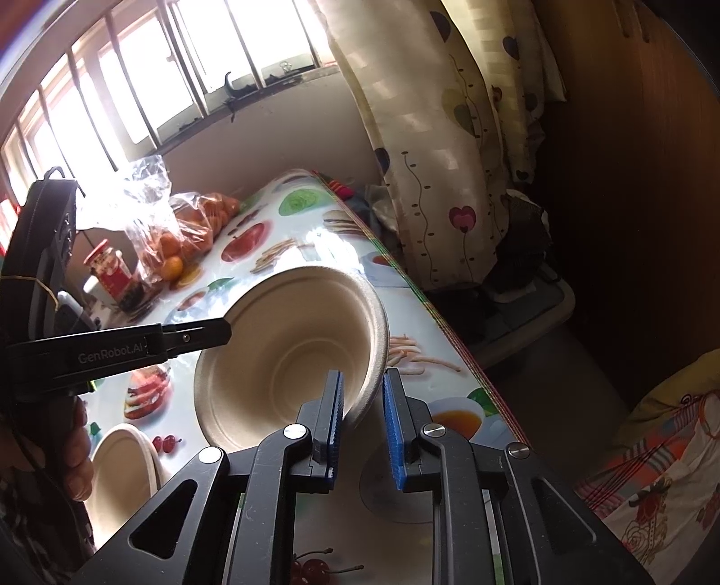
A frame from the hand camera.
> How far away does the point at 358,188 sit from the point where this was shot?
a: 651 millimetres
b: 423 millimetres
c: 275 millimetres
a
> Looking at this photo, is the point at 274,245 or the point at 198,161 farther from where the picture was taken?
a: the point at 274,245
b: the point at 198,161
b
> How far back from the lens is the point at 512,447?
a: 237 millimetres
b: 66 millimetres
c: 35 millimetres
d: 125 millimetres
b
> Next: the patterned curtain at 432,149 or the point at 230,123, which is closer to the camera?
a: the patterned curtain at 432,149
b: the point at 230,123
a
